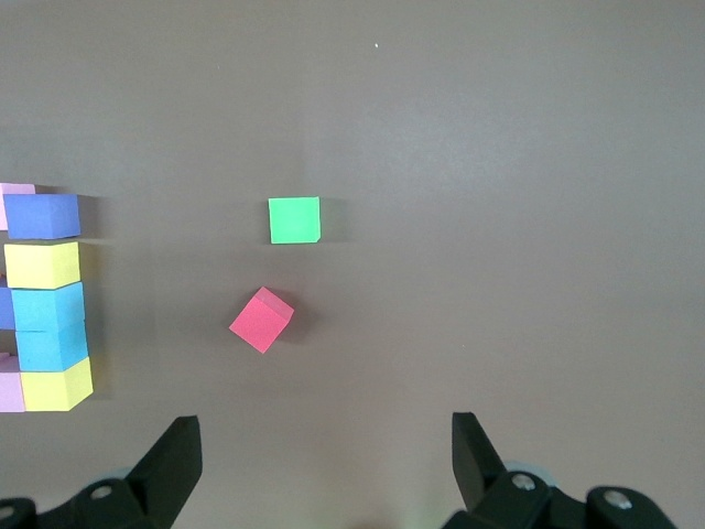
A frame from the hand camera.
- Suppose a half-photo thumbnail must exclude the purple block at column 11, row 382. Which half, left or right, should it show?
1) left
2) right
- 2
- If a robot sorting these two by position mixed up its rule and ordered them right-to-left instead of left-to-right, which comes first, the purple block at column 11, row 382 or the green cube at column 294, row 215?
1) the purple block
2) the green cube
- 2
